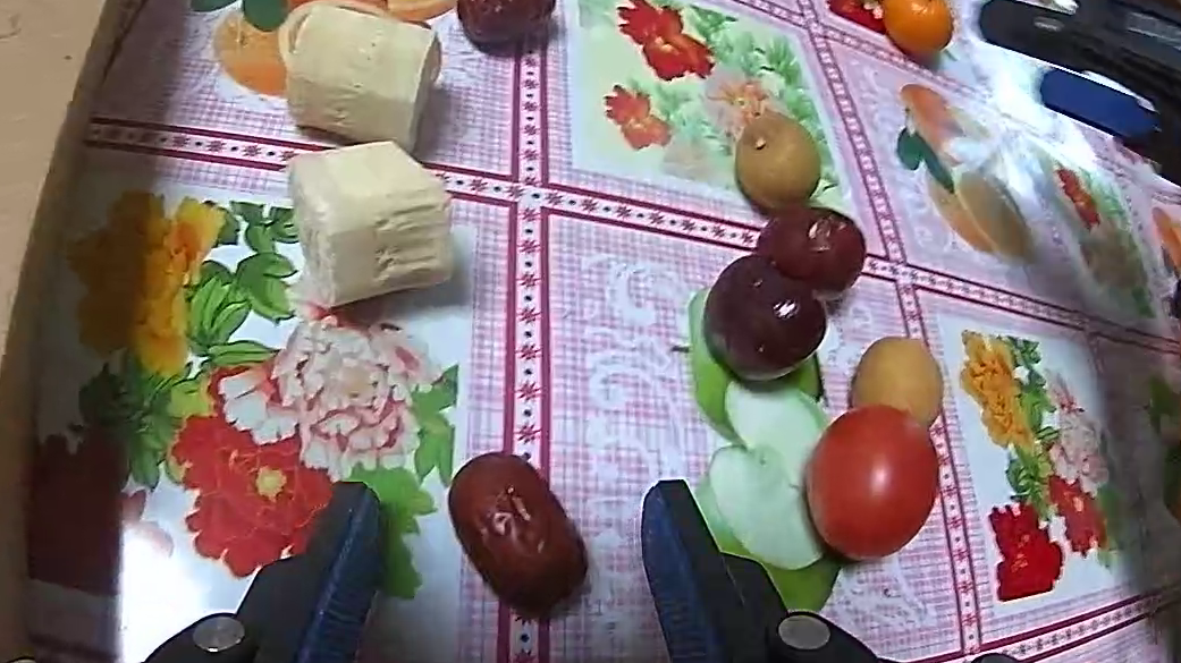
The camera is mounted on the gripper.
The horizontal direction the red tomato near (875, 467) must move in the image to reach the red date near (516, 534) is left.
In this picture, the red date is positioned, with respect to the small orange near (919, 22), to the left.
Looking at the image, the small orange near (919, 22) is positioned relative to the red date in this vertical direction: up.
In this shot, the vertical image direction of the red tomato near (875, 467) with respect to the small orange near (919, 22) is down.
the depth move for the red tomato near (875, 467) to reach the small orange near (919, 22), relative to the camera, is farther
toward the small orange near (919, 22), the camera-relative depth direction for the red date: farther
